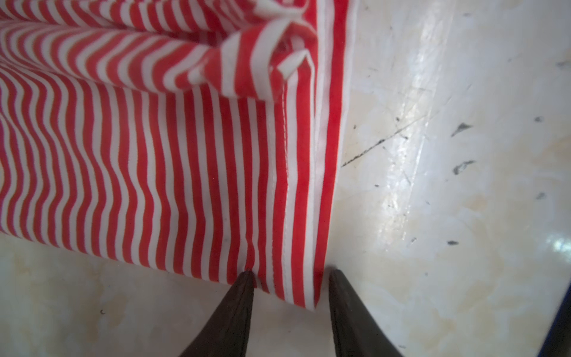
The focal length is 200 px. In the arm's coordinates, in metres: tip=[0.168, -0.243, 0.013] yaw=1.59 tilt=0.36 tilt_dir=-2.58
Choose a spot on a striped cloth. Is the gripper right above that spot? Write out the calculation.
Striped cloth: pixel (173, 108)
Going straight down, the gripper lands at: (285, 288)
Offset right in the image ≈ -0.051 m
Offset up in the image ≈ 0.078 m
Image right, in the arm's axes = (cos(yaw), sin(yaw)) = (cos(1.59), sin(1.59)) = (-0.019, 1.000)
Image up, in the arm's axes = (-sin(yaw), cos(yaw)) = (-1.000, -0.019)
Move = offset right * image right + offset up * image up = -0.051 * (-0.019, 1.000) + 0.078 * (-1.000, -0.019) = (-0.077, -0.052) m
Target = tip + move = (0.168, -0.243) + (-0.077, -0.052) = (0.091, -0.295) m
Distance to move = sqrt((-0.077)^2 + (-0.052)^2) = 0.093 m
Lined up (within 0.02 m)? 0.093 >= 0.02, so no
